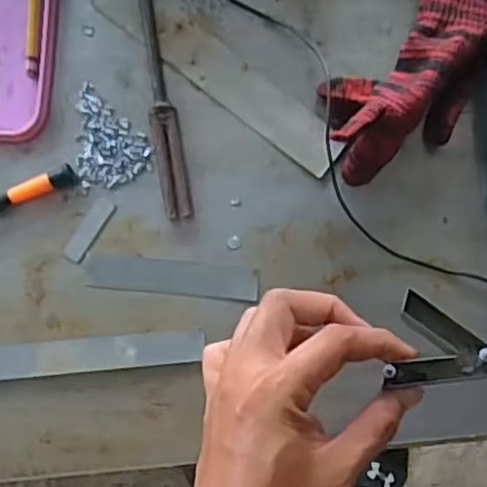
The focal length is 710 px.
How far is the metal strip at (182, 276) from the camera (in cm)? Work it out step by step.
Opposite edges: (85, 268), (258, 286)
Real size ≈ 13.3 cm
Apparent size = √((258 − 85)² + (286 − 268)²) = 174 px
Depth = focal length × real size ÷ apparent size = 710 × 13.3 ÷ 174 = 54.3 cm
